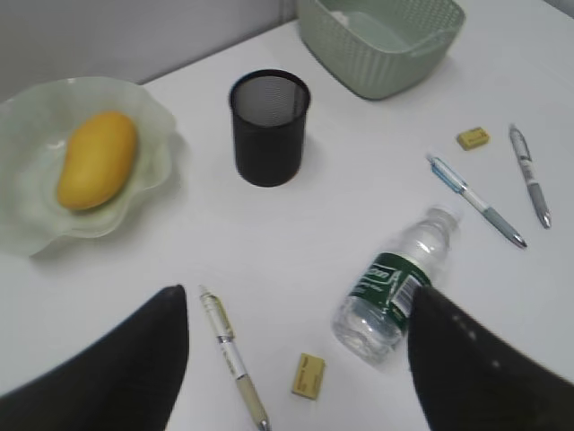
Q: Tell me the distance between the camera and the pen located at column 453, row 180. Use m.
A: The pen located at column 453, row 180 sits about 0.496m away.
Q: Tell me how wide the eraser located at column 311, row 365 is. Use m.
A: Close to 0.021m.
Q: What's the biggest dimension of the mango? Use m.
A: Probably 0.108m.
Q: Out of the eraser located at column 311, row 365 and the mango, which is closer in?
A: Closer: the eraser
